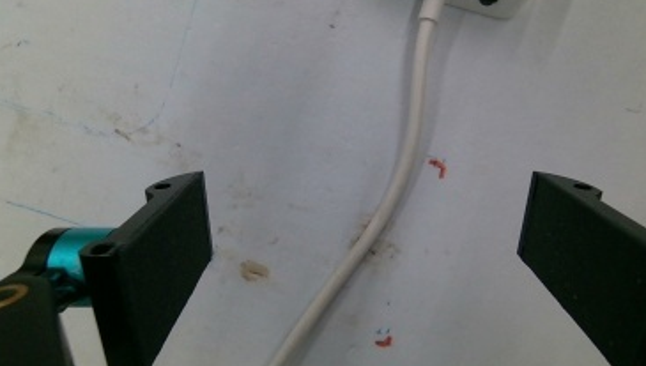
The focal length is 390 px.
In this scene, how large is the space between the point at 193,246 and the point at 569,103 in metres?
0.193

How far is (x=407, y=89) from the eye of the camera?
0.200m

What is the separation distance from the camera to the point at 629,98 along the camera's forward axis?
0.190 m

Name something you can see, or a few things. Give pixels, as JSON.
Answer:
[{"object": "cord", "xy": [390, 207]}]

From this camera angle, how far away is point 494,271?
19.7 centimetres

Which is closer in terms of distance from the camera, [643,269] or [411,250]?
[643,269]

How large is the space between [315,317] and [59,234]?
147 millimetres

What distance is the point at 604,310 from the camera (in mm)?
76

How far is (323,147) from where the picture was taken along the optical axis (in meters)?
0.205

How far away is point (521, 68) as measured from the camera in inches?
7.67

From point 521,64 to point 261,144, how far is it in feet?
0.464

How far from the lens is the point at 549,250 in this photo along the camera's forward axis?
9.4 cm

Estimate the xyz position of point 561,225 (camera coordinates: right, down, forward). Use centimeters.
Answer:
(5.7, 1.0, 8.9)

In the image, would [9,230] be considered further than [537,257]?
Yes

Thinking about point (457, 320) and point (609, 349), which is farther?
point (457, 320)

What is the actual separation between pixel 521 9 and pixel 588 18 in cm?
3.4

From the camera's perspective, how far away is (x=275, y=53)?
0.207m

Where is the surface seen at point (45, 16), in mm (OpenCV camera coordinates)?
(-156, -94, 219)
